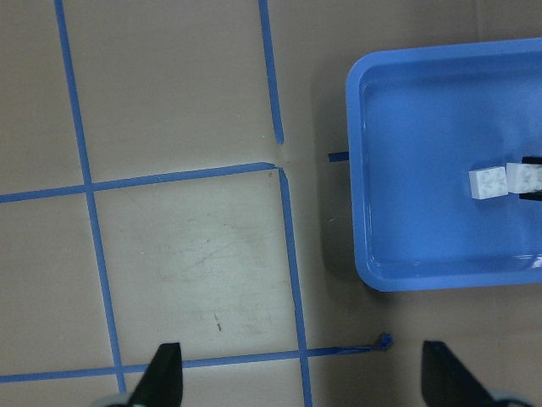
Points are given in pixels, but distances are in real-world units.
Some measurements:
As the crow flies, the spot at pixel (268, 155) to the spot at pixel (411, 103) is 0.176 m.
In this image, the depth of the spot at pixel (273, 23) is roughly 0.451 m.
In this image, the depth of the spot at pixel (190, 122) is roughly 0.469 m.
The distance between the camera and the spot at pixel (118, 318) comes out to 0.502 m.
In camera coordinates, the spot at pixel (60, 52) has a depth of 0.467 m.
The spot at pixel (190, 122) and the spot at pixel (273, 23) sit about 0.149 m from each other.
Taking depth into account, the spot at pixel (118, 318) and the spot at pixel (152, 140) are 0.231 m apart.
